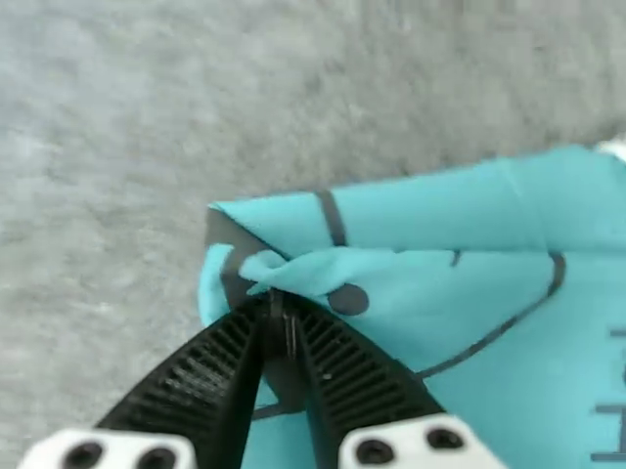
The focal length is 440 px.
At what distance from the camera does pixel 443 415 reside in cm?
8.0

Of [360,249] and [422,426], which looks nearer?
[422,426]

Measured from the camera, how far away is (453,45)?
11.8 cm

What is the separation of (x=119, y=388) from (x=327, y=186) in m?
0.078

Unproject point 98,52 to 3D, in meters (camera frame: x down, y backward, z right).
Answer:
(-0.043, -0.108, -0.049)

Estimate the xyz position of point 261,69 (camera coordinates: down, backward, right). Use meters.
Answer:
(-0.041, -0.113, -0.010)

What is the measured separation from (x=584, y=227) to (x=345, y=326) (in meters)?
0.071

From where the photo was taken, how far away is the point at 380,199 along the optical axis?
0.117m

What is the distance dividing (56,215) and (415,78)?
0.099 metres

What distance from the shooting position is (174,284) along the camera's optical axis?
0.388 ft

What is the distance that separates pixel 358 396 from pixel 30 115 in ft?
0.328

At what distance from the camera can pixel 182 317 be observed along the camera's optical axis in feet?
0.394

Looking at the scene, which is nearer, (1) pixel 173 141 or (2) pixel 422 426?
(2) pixel 422 426

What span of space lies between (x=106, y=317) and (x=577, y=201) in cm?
12.9

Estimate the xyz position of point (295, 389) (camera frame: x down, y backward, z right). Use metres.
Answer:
(0.044, -0.122, -0.002)

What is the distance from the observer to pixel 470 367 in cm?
12.8

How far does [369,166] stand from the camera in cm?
12.0

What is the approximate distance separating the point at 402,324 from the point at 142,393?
0.069m

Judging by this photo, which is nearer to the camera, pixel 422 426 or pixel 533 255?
pixel 422 426

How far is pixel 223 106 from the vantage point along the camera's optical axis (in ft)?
0.372

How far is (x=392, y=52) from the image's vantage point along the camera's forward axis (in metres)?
0.116
